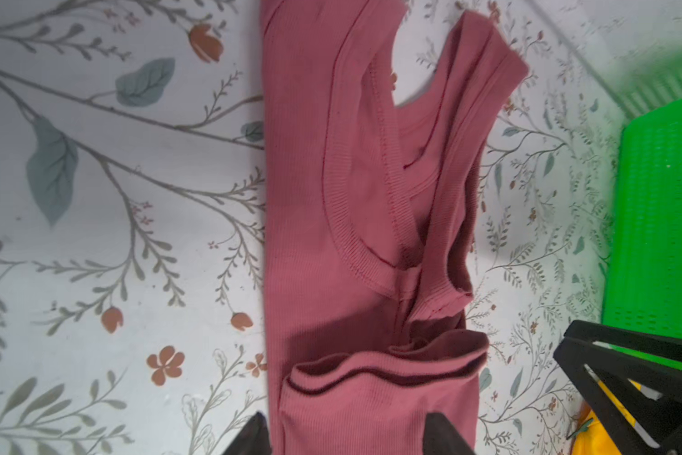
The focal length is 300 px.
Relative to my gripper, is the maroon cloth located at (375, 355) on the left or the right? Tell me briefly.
It's right for the maroon cloth located at (375, 355).
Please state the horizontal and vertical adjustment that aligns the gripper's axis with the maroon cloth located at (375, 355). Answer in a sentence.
It's 0.010 m right and 0.040 m down in the gripper's frame.
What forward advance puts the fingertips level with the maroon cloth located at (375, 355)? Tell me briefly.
Around 0.072 m forward.
